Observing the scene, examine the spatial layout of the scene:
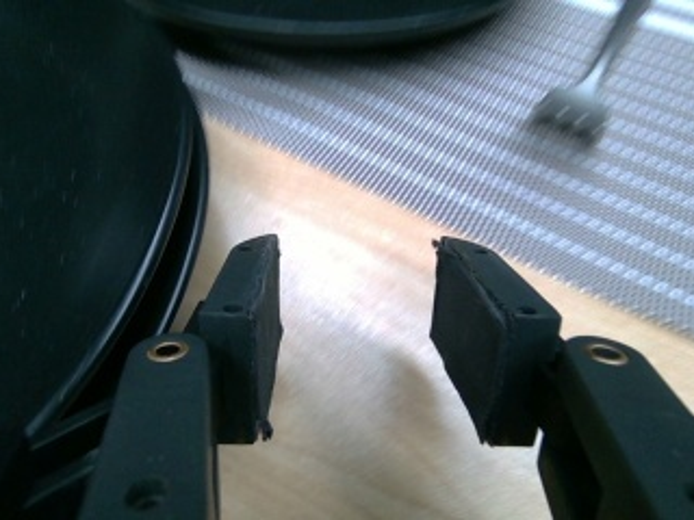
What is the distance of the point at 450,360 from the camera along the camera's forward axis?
0.094 metres

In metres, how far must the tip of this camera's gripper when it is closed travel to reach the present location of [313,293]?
0.019

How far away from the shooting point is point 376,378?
11.7 centimetres

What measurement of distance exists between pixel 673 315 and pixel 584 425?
0.091 metres

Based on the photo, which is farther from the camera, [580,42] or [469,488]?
[580,42]

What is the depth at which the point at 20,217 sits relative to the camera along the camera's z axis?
106 millimetres

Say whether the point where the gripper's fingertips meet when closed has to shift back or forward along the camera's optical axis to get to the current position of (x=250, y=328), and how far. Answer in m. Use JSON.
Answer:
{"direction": "back", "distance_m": 0.041}

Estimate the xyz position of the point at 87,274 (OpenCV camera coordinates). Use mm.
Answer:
(-54, 3, 95)

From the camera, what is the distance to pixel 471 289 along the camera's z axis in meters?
0.085

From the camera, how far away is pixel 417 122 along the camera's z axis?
169mm

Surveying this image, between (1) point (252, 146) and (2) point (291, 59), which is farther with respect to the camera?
(2) point (291, 59)

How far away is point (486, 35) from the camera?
20.1 cm

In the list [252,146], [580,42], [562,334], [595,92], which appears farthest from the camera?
[580,42]

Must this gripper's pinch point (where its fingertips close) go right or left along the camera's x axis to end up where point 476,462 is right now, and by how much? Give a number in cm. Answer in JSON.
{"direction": "right", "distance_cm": 2.7}

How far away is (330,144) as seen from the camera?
16.1cm

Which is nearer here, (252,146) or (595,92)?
(252,146)

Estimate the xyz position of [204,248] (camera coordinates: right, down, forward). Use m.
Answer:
(-0.041, -0.003, 0.134)

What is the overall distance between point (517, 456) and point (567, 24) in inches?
7.37

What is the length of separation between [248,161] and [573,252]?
0.342ft

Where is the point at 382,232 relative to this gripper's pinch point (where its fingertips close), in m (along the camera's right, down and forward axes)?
(0.008, -0.017, 0.029)

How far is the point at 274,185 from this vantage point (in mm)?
149

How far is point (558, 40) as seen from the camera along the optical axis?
0.203 metres

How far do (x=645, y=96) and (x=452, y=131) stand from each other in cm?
8.0

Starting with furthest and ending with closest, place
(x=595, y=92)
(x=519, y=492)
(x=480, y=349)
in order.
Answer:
(x=595, y=92) > (x=519, y=492) > (x=480, y=349)

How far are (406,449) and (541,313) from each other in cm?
5.2

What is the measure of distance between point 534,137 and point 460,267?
0.100 m

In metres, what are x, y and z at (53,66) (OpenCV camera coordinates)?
(-0.085, -0.057, 0.131)
